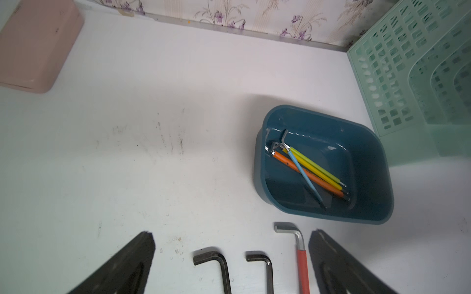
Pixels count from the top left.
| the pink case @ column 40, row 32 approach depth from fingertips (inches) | 9.4 |
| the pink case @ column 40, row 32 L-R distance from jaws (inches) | 11.8 left |
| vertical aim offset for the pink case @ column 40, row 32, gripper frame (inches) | 4.7 up |
